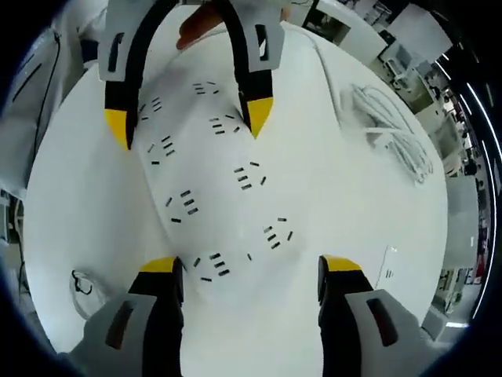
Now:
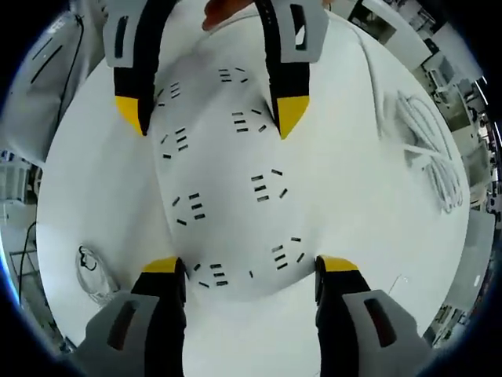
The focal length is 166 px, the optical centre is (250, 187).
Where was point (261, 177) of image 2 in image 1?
[242, 169]
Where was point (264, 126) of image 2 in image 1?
[238, 128]
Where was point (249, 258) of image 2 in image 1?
[245, 242]
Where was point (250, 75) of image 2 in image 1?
[220, 87]
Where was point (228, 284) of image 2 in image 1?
[229, 272]
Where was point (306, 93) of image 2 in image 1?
[270, 95]
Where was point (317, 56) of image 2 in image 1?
[277, 63]
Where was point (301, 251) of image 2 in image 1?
[289, 230]
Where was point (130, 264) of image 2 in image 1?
[126, 278]
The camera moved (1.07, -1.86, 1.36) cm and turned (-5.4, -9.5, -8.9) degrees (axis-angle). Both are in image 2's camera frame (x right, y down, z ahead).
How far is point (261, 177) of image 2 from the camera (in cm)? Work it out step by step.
In image 1: (242, 169)
Lens distortion: small
Corrected for the turn = (242, 169) rotated by (5.4, 9.5, 8.9) degrees = (274, 154)
Shift in y = 154 − 177 = -23 px
Pixels from centre = 154 − 187 = -33 px
Depth = (focal length × move down − pixels from centre × move ahead) ÷ shift = (166 × (-1.86) − (-33) × 1.36) ÷ (-23) = (-308.76 − (-44.88)) ÷ (-23) = -263.88 ÷ (-23) = 11.5 cm
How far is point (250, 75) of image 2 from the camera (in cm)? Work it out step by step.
In image 1: (220, 87)
Lens distortion: too large to triangulate
Depth ≈ 12.6 cm
